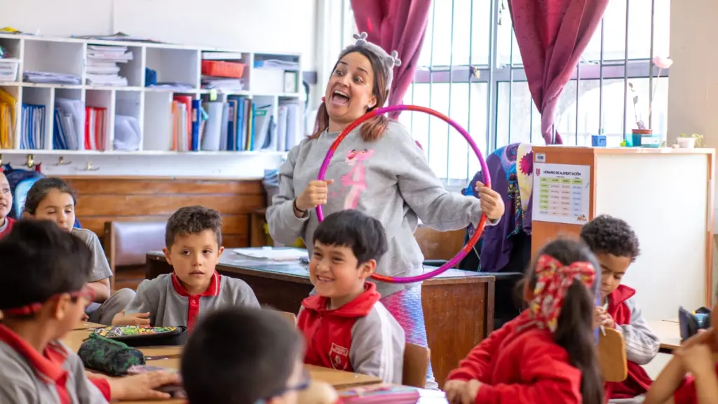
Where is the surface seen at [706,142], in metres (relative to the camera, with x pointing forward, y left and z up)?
(4.28, -1.61, 0.27)

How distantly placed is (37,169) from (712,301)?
4.06 m

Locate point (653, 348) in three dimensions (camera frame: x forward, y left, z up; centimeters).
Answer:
(266, -85, -42)

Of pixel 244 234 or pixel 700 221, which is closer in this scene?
pixel 700 221

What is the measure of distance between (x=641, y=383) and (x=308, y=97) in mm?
4682

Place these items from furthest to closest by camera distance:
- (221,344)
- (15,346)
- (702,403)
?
(702,403), (15,346), (221,344)

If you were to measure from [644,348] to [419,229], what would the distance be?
2.69m

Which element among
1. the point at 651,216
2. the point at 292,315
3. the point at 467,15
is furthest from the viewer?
the point at 467,15

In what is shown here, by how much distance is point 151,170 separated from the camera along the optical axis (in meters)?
6.46

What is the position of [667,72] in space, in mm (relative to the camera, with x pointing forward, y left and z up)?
(4742, -1583, 665)

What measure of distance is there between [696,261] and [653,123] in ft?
2.97

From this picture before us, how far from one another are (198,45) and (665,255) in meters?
3.76

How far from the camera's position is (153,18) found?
6.39 metres

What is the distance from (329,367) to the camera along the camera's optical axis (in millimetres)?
2357

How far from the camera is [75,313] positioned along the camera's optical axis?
1.71 meters

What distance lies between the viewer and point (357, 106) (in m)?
2.92

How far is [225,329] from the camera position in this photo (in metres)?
1.18

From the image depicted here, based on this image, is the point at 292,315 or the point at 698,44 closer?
the point at 292,315

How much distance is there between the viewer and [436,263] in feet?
16.2

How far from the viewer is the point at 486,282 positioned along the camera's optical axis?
429 centimetres

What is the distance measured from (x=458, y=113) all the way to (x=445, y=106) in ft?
0.53

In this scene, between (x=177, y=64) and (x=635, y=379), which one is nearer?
(x=635, y=379)

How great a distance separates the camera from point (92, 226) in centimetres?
617
